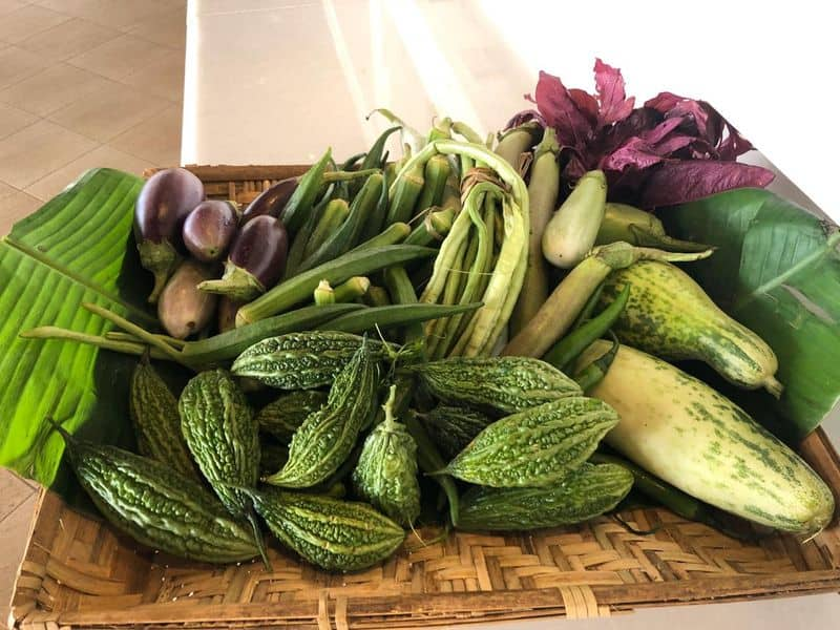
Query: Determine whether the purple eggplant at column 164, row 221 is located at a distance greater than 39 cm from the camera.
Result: yep
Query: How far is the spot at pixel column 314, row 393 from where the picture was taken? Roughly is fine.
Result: About 60 cm from the camera.
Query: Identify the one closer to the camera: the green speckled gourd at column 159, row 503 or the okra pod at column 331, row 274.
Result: Going with the green speckled gourd.
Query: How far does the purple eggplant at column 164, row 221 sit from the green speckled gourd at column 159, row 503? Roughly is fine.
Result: Roughly 21 cm in a straight line.
